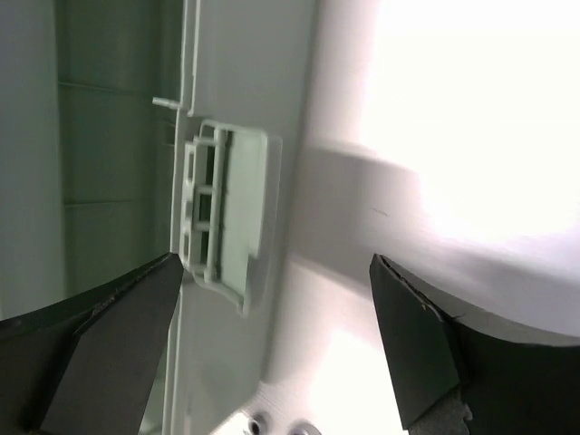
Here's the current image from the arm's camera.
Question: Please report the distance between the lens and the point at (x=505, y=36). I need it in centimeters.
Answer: 17.4 centimeters

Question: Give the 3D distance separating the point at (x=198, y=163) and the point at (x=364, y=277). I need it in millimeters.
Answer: 135 millimeters

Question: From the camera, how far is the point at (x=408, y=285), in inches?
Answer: 4.2 inches

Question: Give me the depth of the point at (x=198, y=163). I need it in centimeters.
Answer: 17.9 centimeters

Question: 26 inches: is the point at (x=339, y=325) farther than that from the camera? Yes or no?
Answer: no

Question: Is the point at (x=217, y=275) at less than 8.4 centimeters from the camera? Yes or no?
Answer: no

